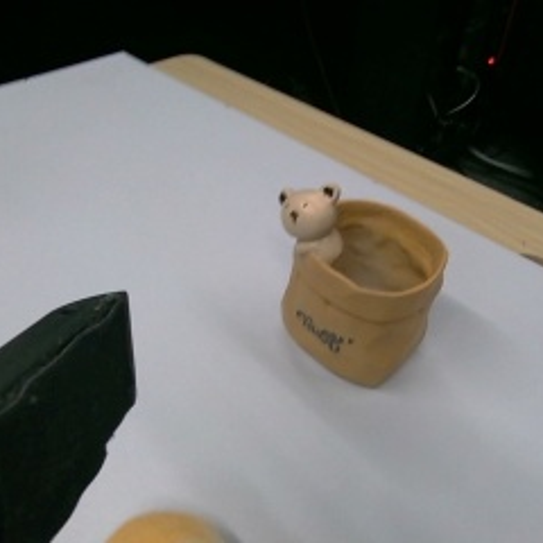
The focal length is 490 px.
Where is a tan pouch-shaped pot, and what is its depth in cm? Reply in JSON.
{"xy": [363, 292], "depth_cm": 22.9}
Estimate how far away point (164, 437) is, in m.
0.25
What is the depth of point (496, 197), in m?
0.46
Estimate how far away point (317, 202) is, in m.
0.23
